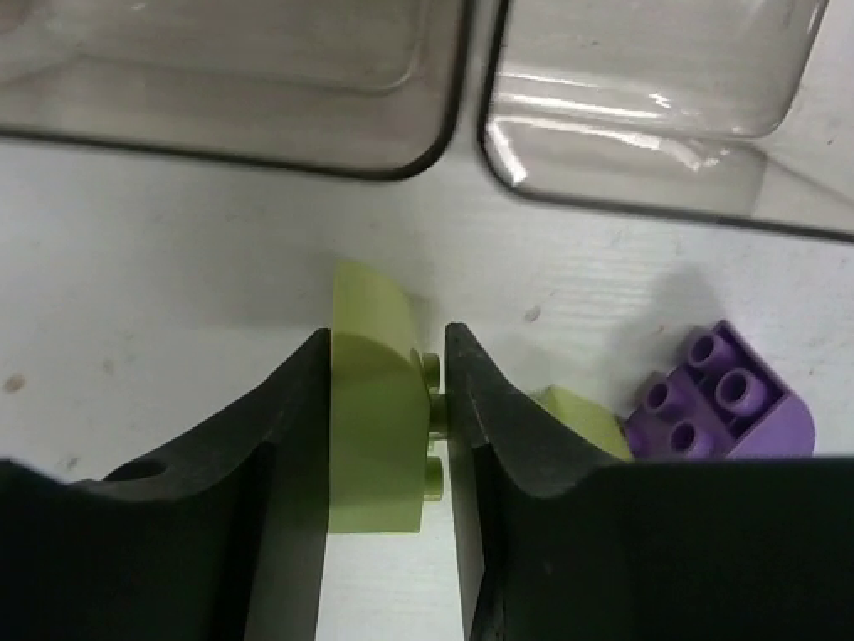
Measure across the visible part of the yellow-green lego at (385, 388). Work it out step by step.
Physical span ≈ 5.4 cm
Edge pixels: (385, 276), (385, 532)
Span in pixels = 532 − 276 = 256 px
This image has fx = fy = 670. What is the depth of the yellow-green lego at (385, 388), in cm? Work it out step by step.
Depth = focal length × physical span / span in pixels = 670 × 5.4 / 256 = 14.1 cm
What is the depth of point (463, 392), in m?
0.102
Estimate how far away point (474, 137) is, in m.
0.143
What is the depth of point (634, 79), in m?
0.139
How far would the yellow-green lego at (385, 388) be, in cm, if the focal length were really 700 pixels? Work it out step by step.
Depth = focal length × physical span / span in pixels = 700 × 5.4 / 256 = 14.8 cm
